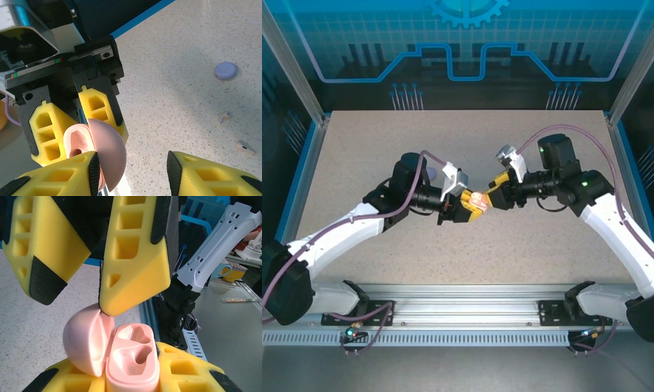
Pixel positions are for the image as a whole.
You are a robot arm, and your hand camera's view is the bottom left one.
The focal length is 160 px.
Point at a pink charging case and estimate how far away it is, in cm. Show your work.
Position in the image: (132, 359)
Endpoints: (64, 348), (155, 348)
Size in the image = 155 − 64 = 91 px
Actual size ≈ 3.7 cm
Distance = focal length × actual size ÷ size in the image = 160 × 3.7 ÷ 91 = 6.5 cm
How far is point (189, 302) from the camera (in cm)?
38.0
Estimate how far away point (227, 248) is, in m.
0.34
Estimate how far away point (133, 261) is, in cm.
6.4
